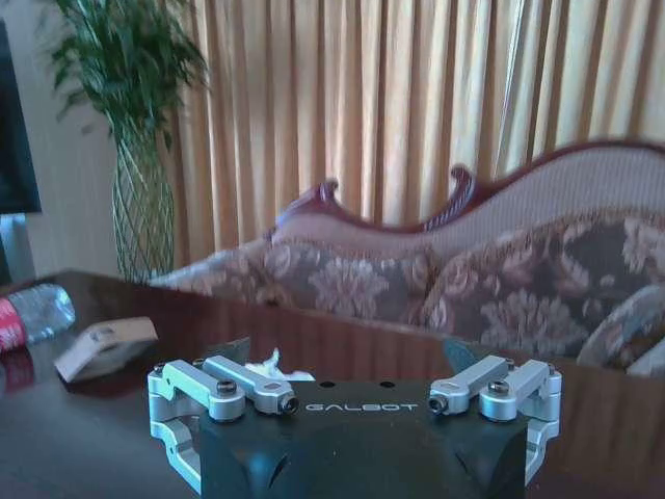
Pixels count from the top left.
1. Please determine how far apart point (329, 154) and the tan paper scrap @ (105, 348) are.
approximately 2064 millimeters
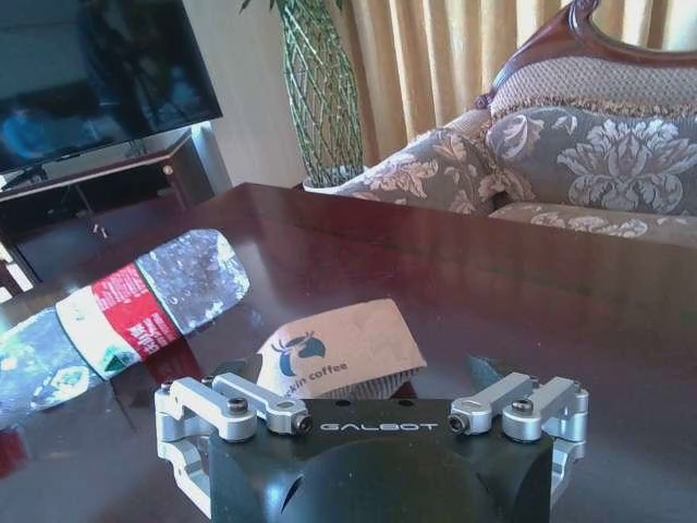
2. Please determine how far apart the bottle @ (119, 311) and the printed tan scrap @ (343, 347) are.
approximately 159 millimeters
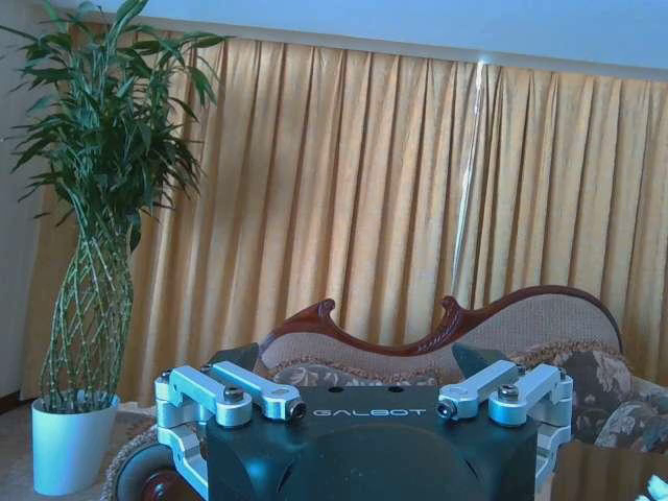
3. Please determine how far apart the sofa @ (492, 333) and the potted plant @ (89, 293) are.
approximately 1795 millimeters
